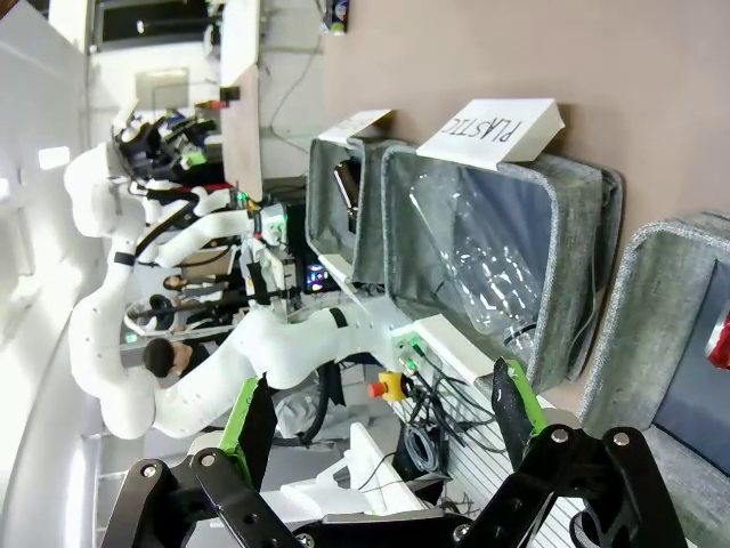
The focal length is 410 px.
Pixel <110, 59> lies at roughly four hundred ten centimetres from the camera.
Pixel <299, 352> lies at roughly eighty-two centimetres from the camera.
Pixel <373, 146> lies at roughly fifty-seven centimetres from the camera.
